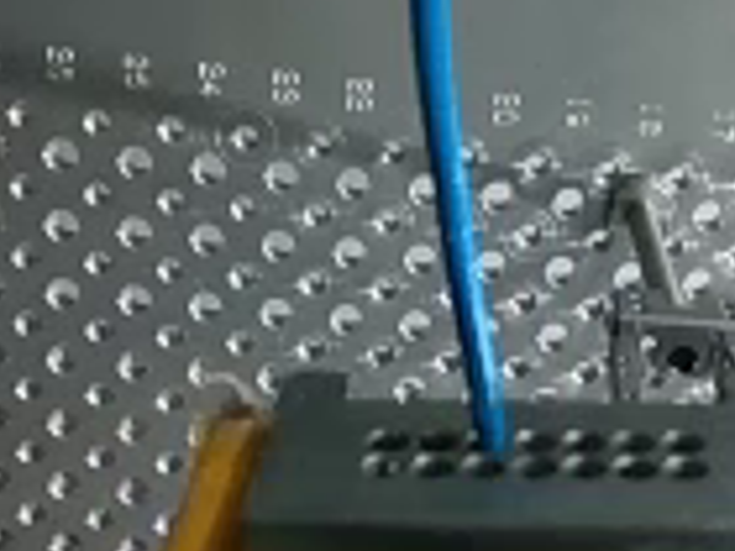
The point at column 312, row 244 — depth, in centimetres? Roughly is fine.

47 centimetres or so.

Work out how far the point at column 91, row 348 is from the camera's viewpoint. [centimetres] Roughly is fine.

Close to 49 centimetres.

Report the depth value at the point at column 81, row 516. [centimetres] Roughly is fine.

51 centimetres or so.

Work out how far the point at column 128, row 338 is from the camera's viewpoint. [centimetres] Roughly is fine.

That's 49 centimetres.

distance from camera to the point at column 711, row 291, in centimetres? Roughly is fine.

Roughly 47 centimetres.

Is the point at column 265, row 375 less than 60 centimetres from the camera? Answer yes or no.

yes

